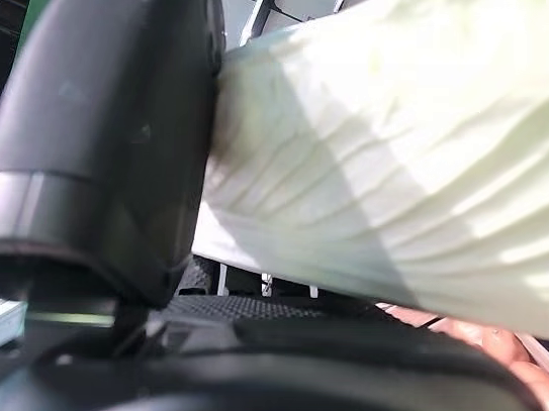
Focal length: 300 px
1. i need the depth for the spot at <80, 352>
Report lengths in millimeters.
49 mm
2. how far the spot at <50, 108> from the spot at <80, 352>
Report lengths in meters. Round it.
0.04 m
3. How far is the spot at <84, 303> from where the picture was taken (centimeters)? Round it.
5 cm
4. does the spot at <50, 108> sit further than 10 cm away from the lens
no
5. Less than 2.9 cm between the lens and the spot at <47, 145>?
no
